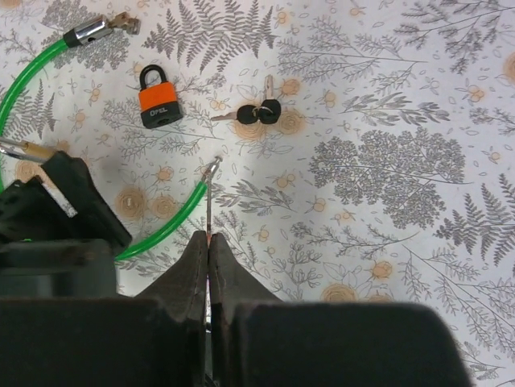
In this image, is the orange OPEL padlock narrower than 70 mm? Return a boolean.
true
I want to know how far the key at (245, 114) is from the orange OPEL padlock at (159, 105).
approx. 96 mm
